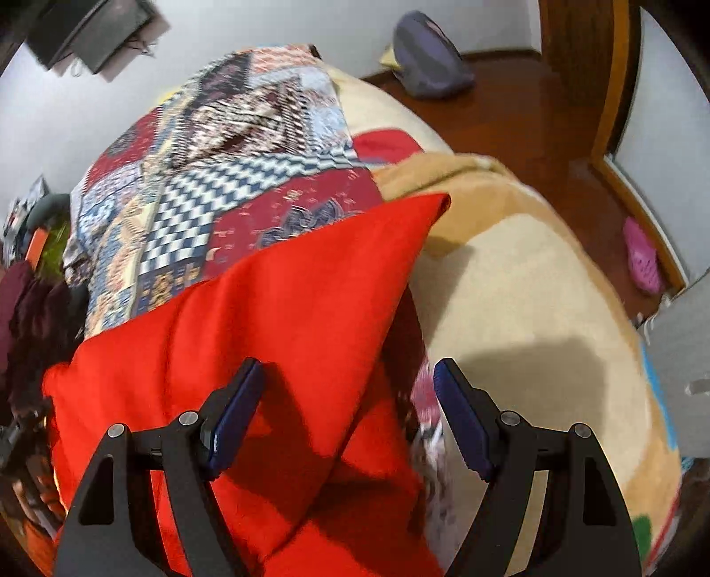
<question>At what distance from the camera does the point at (196, 100) appear? Measure in inches.</question>
<answer>Its depth is about 14.2 inches.</answer>
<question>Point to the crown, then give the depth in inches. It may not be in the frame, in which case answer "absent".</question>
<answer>absent</answer>
<question>Distance from camera to the point at (208, 259) minus distance to the tan blanket at (510, 289): what is it? Measure in inches. It may not be in the frame, in which case answer "absent".</question>
<answer>Estimated 3.6 inches.</answer>
<question>Give the pixel coordinates of a wooden floor. It may not be in the frame, in which case answer "absent".</question>
<answer>(510, 116)</answer>
